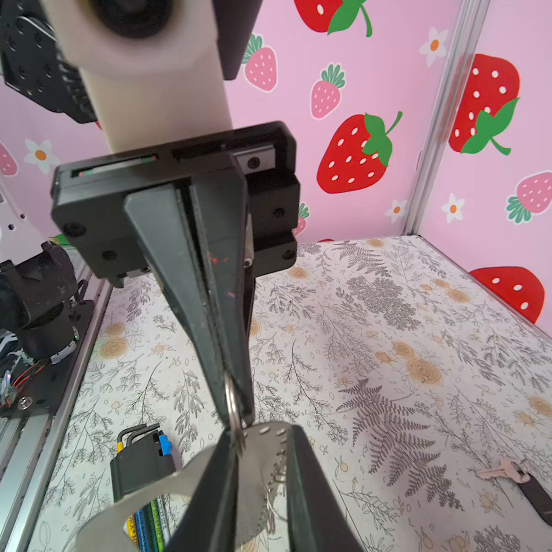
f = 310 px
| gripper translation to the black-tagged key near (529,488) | right: 11 inches / down: 10 inches / forward: 5 inches |
